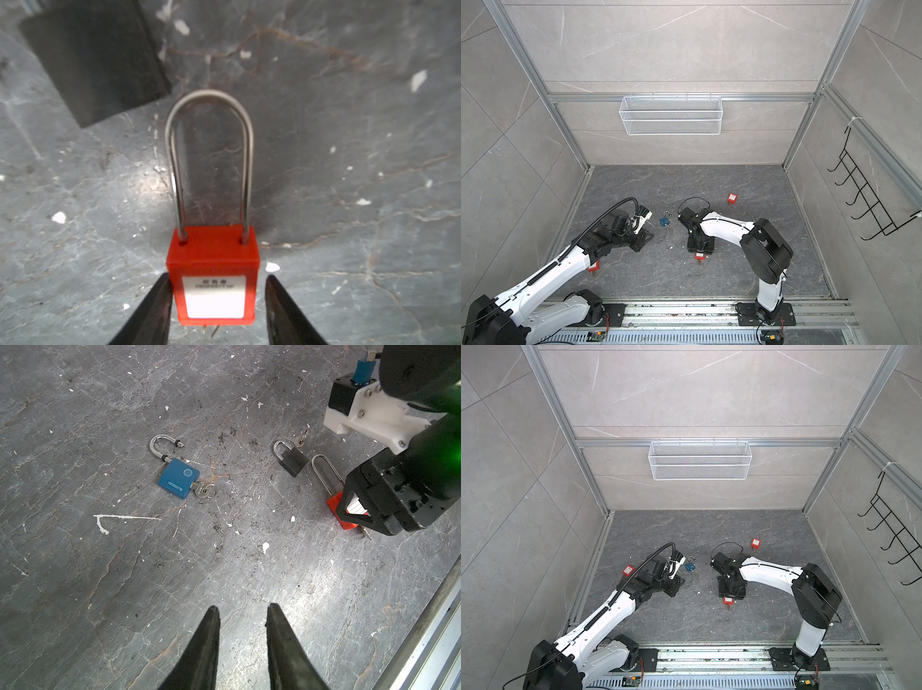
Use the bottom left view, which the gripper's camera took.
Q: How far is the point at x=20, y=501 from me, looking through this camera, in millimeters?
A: 218 mm
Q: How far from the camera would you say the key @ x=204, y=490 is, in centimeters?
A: 23.8 cm
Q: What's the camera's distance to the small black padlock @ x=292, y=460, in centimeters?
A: 25.6 cm
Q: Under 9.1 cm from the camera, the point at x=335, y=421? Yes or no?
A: No
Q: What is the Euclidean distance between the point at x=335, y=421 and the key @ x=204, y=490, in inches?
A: 6.4 in
